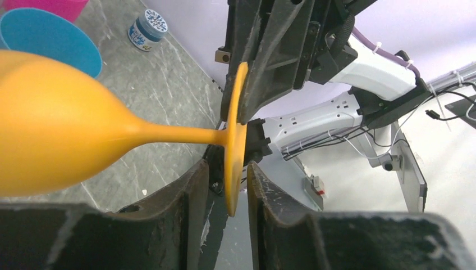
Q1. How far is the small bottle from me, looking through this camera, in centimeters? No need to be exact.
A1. approx. 52 cm

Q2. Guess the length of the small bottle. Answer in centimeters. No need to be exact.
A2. approx. 9 cm

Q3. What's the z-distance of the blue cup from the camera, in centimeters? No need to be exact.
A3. approx. 25 cm

